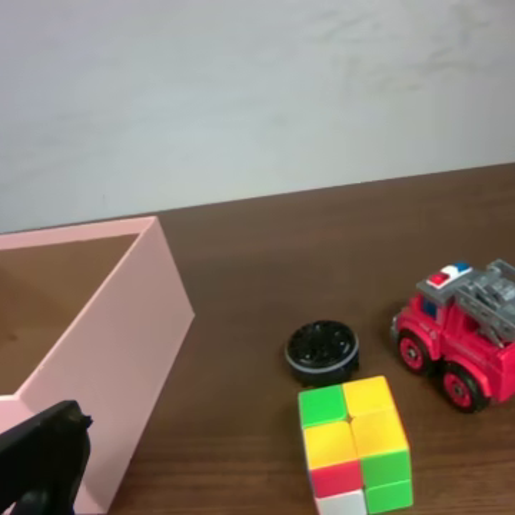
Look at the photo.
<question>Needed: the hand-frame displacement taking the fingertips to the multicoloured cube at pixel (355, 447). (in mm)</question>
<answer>21 mm right, then 108 mm down, then 95 mm forward.</answer>
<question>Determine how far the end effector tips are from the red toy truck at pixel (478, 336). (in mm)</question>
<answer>206 mm.</answer>
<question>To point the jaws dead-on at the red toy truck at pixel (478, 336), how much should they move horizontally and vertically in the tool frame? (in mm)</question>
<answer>98 mm right, then 87 mm down.</answer>
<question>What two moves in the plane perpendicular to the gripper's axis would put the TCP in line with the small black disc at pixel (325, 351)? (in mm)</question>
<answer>9 mm right, then 129 mm down.</answer>
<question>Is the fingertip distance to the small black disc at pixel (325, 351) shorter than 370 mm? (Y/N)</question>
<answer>Y.</answer>
